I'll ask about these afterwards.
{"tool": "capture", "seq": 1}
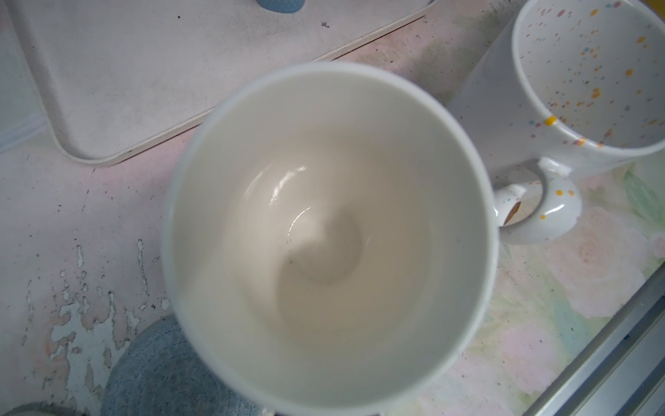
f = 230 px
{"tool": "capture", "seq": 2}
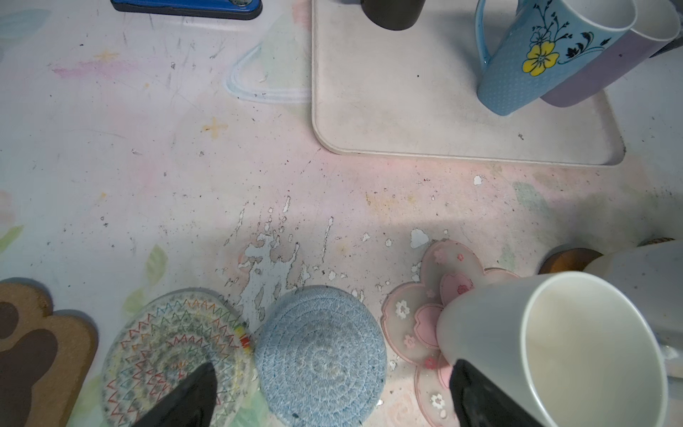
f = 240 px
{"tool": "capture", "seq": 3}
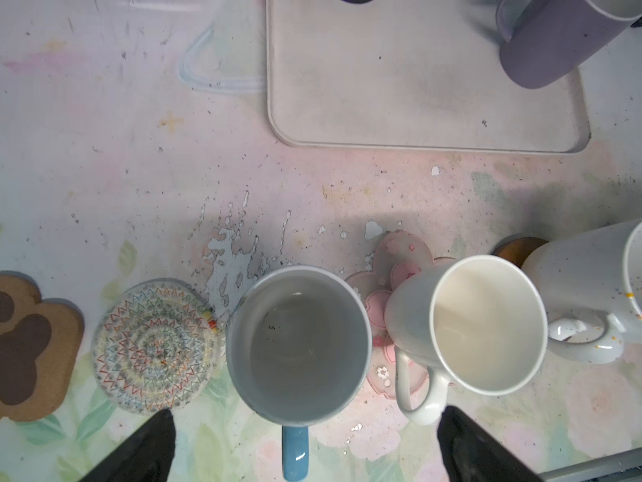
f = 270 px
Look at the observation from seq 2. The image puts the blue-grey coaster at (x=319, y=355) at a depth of 197 millimeters.
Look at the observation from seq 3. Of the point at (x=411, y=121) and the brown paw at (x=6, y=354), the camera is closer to the brown paw at (x=6, y=354).
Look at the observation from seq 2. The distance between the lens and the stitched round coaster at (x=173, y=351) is 185 millimeters.
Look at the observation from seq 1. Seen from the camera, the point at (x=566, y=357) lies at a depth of 188 millimeters.
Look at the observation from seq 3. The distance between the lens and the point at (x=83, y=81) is 259 millimeters.
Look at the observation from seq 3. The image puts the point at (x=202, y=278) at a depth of 243 millimeters.
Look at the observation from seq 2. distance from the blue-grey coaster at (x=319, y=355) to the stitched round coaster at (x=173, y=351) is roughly 113 millimeters
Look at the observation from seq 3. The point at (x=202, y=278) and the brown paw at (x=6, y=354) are 161 millimeters apart.
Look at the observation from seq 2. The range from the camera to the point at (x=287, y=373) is 191 millimeters.
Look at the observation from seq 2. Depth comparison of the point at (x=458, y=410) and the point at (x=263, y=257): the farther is the point at (x=263, y=257).
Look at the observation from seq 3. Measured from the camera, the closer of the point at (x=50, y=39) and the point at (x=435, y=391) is the point at (x=435, y=391).
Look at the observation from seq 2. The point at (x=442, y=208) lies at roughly 252 millimeters from the camera.
